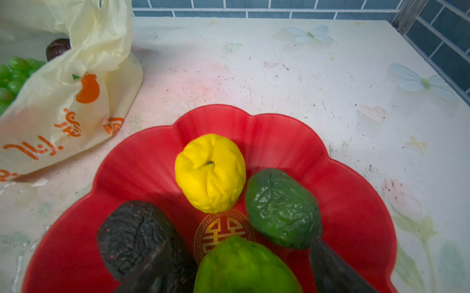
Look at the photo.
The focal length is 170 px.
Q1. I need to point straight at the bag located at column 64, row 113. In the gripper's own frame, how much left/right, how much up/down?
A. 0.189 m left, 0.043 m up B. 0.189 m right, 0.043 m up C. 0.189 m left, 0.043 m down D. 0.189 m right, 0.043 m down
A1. A. 0.189 m left, 0.043 m up

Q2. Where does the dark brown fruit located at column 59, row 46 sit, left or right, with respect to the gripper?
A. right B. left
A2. B. left

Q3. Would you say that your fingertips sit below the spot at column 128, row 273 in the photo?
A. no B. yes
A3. A. no

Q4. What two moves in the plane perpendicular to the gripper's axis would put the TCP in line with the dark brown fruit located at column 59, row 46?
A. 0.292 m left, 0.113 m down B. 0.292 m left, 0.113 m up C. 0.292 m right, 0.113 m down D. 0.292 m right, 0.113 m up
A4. B. 0.292 m left, 0.113 m up

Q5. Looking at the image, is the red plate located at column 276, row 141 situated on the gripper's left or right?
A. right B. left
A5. A. right

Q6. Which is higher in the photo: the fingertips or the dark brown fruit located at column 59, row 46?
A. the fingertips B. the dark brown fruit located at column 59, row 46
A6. B. the dark brown fruit located at column 59, row 46

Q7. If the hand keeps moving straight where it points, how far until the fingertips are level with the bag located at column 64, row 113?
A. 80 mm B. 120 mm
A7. B. 120 mm

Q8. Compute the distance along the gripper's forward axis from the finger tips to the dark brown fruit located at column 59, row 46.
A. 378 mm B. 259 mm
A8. B. 259 mm

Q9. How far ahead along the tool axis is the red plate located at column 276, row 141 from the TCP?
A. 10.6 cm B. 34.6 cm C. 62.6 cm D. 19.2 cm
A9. A. 10.6 cm

